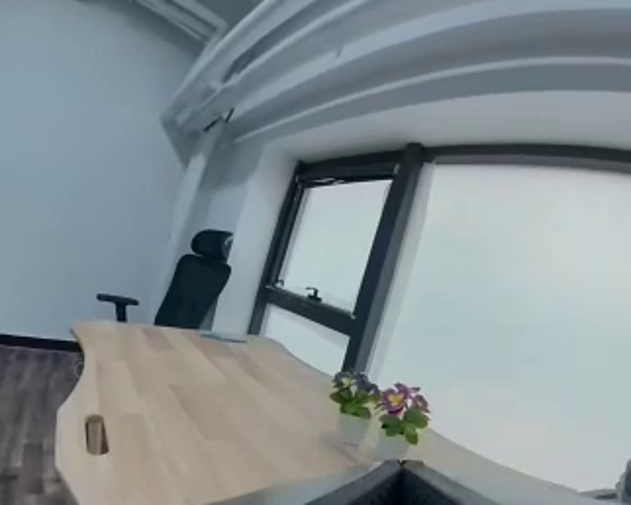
**Question:** How far is the spot at (461, 361) from me, looking through this camera, in centimeters? Answer in JSON.
**Answer:** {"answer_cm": 95.2}

**Question:** Say the depth of the spot at (590, 404). In centimeters, please. Answer in JSON.
**Answer:** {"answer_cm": 56.8}

**Question:** Now determine: the spot at (302, 153) or the spot at (355, 102), which is farther from the camera? Answer in JSON.
**Answer:** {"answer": "spot at (302, 153)"}

**Question:** How far is the spot at (406, 94) to the spot at (439, 136), in centimeters? Answer in JSON.
**Answer:** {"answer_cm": 22.0}

**Question:** Check whether the distance from the camera to the spot at (439, 136) exceeds 280 cm. Answer in JSON.
**Answer:** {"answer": false}

**Question:** Range to the spot at (406, 94), in centimeters? Answer in JSON.
**Answer:** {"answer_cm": 111.5}

**Question:** Straight-line distance, the spot at (300, 282) to the spot at (590, 404), in centimeters? Answer in JSON.
**Answer:** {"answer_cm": 155.1}

**Question:** Where along the depth axis is the spot at (300, 282), counting from the camera, in centimeters? Answer in JSON.
**Answer:** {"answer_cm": 178.9}

